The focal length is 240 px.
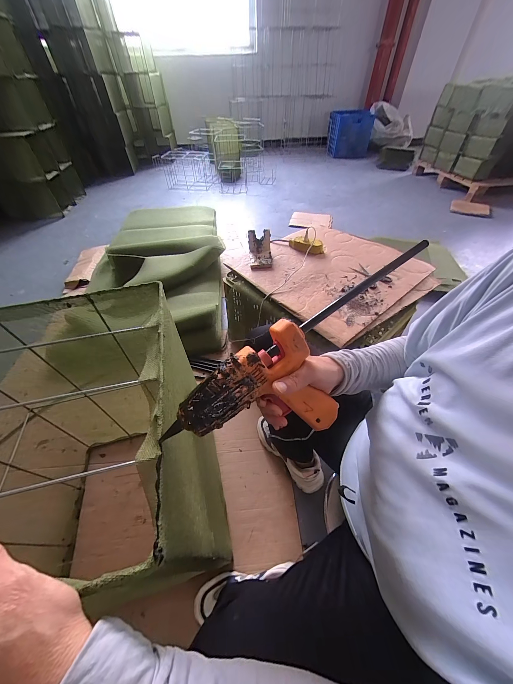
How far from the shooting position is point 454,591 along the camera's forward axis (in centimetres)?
17.8

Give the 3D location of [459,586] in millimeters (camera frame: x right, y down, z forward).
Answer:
(149, 180, 177)

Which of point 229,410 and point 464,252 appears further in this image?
point 464,252

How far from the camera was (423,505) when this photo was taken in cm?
22.1

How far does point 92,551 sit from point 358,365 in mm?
815

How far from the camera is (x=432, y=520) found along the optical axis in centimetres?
21.0

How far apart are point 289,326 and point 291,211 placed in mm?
2123

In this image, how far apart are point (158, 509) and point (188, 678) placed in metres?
0.108

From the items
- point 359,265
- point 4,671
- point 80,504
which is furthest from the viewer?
point 359,265

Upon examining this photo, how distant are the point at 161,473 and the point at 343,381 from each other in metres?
0.238

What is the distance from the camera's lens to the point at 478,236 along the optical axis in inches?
66.87

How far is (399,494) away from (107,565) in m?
0.749

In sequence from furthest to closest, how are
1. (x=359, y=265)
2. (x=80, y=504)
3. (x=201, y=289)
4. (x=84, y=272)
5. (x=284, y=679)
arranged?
(x=84, y=272), (x=201, y=289), (x=359, y=265), (x=80, y=504), (x=284, y=679)

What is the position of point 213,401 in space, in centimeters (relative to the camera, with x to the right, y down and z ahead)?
(-4.3, 6.0, 24.2)

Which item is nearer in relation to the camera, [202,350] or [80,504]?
[80,504]

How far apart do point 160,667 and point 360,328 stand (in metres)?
0.657

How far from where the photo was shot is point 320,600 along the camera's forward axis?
287 millimetres

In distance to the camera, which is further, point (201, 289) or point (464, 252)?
point (464, 252)

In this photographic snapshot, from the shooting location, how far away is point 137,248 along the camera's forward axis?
1.324m

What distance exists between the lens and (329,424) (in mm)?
320

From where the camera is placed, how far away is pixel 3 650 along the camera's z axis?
0.479 ft

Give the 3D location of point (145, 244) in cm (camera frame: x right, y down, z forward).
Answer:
(-63.3, -55.3, 136.6)

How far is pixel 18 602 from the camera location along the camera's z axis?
0.523 feet
